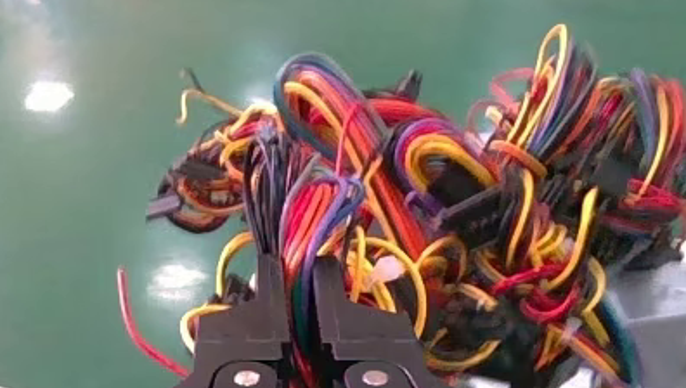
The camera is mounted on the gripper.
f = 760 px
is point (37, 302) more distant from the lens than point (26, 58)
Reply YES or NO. NO.
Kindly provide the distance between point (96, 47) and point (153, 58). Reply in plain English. Somewhere around 0.23 meters.
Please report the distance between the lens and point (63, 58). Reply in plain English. Somewhere near 2.59 meters.
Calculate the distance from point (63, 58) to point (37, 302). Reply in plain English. I'd say 1.16 meters.
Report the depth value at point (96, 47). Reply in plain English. I'd say 2.64 meters.
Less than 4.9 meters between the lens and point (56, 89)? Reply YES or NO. YES.
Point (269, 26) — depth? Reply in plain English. 2.79 meters from the camera.
